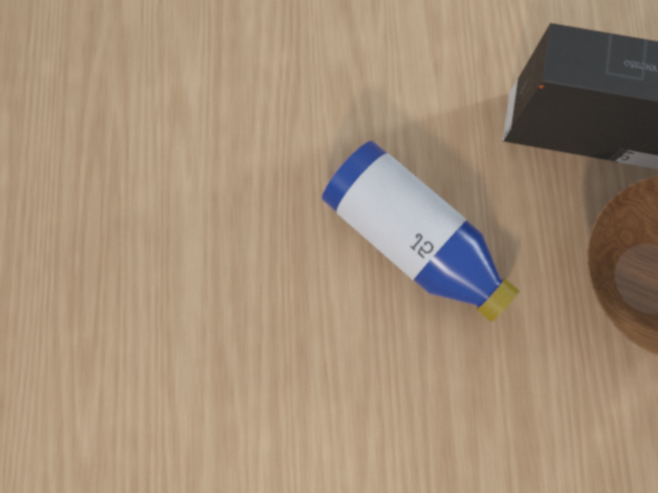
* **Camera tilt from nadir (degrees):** 13°
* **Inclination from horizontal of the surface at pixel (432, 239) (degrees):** 12°
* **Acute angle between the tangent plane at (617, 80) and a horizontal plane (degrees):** 0°
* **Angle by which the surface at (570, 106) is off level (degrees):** 90°
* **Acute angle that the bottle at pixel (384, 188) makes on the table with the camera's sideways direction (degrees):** 43°
